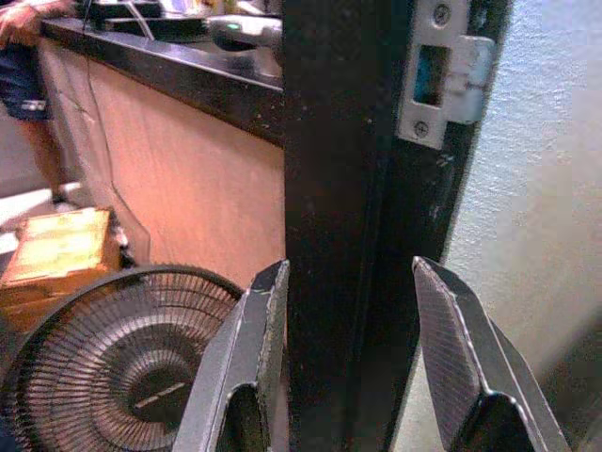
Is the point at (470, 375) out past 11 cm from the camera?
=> No
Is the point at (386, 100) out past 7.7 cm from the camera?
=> Yes
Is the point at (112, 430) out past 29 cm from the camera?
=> Yes
